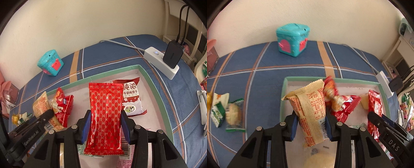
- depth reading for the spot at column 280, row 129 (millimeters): 67
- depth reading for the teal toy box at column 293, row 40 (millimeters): 169
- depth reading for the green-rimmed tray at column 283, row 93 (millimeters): 135
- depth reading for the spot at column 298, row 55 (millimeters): 225
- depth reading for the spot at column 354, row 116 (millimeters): 155
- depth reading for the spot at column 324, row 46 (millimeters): 271
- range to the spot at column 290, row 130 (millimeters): 70
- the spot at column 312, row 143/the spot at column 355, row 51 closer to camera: spot at column 312, row 143
